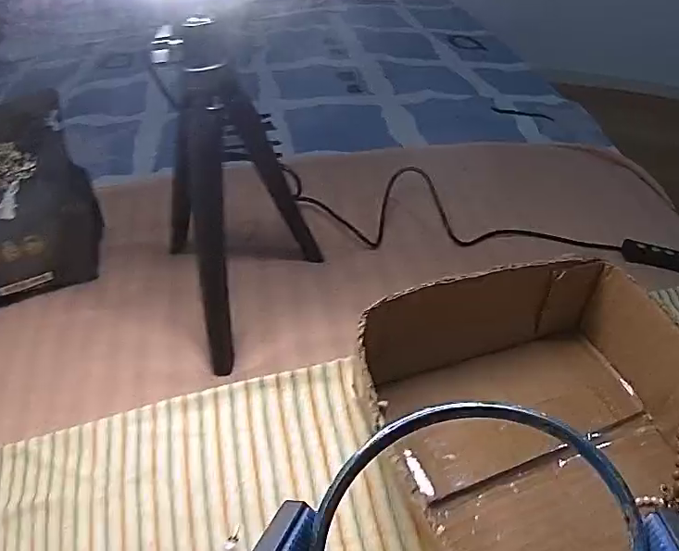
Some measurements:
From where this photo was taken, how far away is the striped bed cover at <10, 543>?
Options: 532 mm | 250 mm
250 mm
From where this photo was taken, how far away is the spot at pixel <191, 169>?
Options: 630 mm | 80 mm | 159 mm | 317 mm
317 mm
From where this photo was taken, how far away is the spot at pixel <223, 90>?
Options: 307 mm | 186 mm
307 mm
